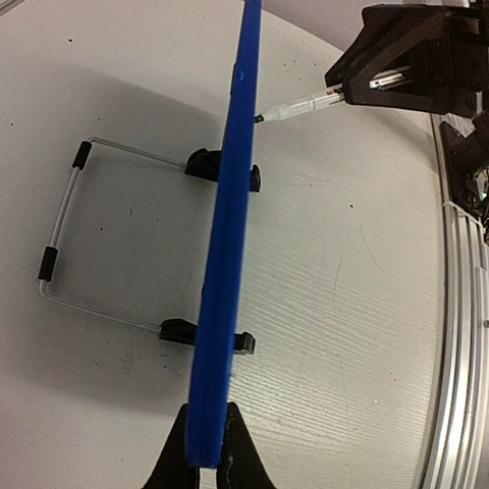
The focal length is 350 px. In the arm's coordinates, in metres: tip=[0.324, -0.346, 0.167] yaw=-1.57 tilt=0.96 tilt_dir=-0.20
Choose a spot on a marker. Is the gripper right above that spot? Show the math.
Marker: pixel (389, 78)
Going straight down, the gripper lands at: (153, 408)
Error right in the picture ≈ 0.101 m
Error up in the picture ≈ 0.166 m
Picture right, in the arm's axes = (cos(yaw), sin(yaw)) = (cos(-1.57), sin(-1.57)) = (0.001, -1.000)
Picture up, in the arm's axes = (-sin(yaw), cos(yaw)) = (1.000, 0.001)
Move = error right × picture right + error up × picture up = 0.101 × (0.001, -1.000) + 0.166 × (1.000, 0.001) = (0.166, -0.101) m
Goal = tip + move = (0.324, -0.346) + (0.166, -0.101) = (0.490, -0.447) m
Distance to move = √(0.166² + (-0.101)²) = 0.194 m
Lined up (within 0.02 m)? 0.194 ≥ 0.02, so no
